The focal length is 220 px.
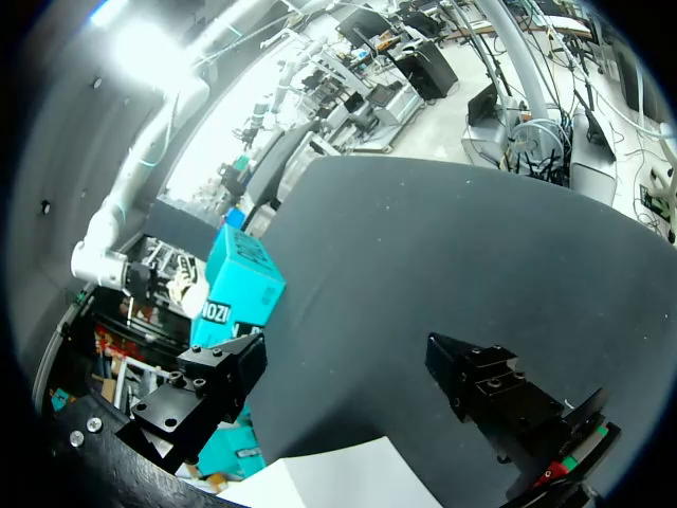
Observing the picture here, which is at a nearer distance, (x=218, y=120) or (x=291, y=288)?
(x=291, y=288)

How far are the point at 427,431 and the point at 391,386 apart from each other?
0.242 feet

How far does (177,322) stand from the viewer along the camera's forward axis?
3369 millimetres

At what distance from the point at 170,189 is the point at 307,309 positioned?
5.958 meters

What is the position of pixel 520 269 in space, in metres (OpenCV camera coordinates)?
(0.184, 0.009, 0.180)

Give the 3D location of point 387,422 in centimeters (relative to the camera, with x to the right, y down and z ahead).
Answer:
(5.1, 19.3, 21.1)

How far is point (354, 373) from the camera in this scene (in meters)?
0.280

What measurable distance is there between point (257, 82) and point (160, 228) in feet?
15.453

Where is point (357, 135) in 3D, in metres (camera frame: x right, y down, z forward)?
(0.136, -1.417, 2.267)

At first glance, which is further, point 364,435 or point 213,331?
point 213,331

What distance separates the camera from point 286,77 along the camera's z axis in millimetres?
1075

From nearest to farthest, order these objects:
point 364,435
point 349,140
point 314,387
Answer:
1. point 364,435
2. point 314,387
3. point 349,140

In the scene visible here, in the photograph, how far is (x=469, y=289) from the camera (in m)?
0.219

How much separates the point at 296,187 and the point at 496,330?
0.774 metres

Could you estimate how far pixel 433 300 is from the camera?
0.248 metres

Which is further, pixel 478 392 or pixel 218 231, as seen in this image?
pixel 218 231

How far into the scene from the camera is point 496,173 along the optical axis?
0.788 feet

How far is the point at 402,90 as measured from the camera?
1584 millimetres

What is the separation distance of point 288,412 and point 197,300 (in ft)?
1.111

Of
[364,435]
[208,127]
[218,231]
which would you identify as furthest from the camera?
[208,127]

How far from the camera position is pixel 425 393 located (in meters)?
0.201

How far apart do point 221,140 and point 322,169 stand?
520.6cm

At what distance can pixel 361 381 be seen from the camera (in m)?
0.267
